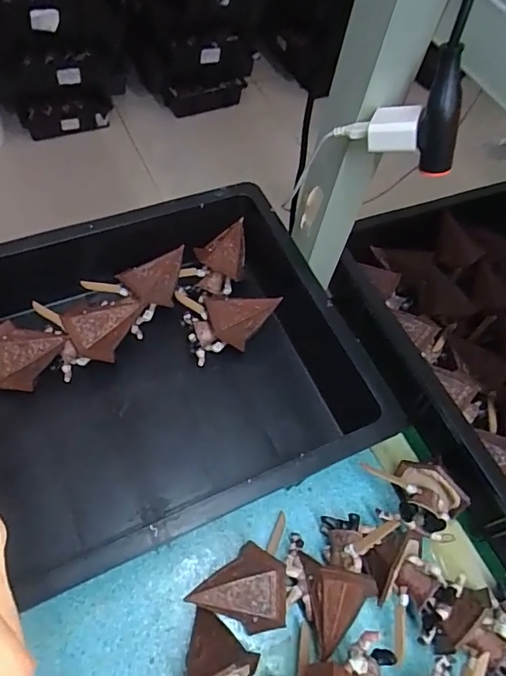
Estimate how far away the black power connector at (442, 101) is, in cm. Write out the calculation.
Edges: (449, 44), (430, 174)
Real size ≈ 8.5 cm
Size in the image = √((449 − 430)² + (174 − 44)²) = 131 px
Focal length ≈ 480 px
Depth = focal length × real size ÷ size in the image = 480 × 8.5 ÷ 131 = 31.1 cm
